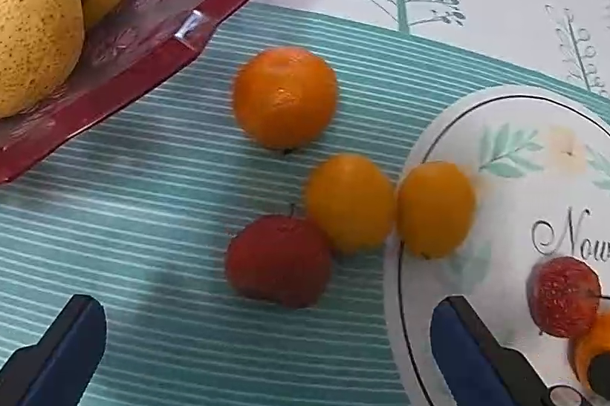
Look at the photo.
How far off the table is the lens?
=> Roughly 16.4 centimeters.
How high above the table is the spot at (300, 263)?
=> Roughly 2.5 centimeters.
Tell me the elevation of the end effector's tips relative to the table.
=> Roughly 3.0 centimeters.
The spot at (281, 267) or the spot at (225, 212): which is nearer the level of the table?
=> The spot at (225, 212).
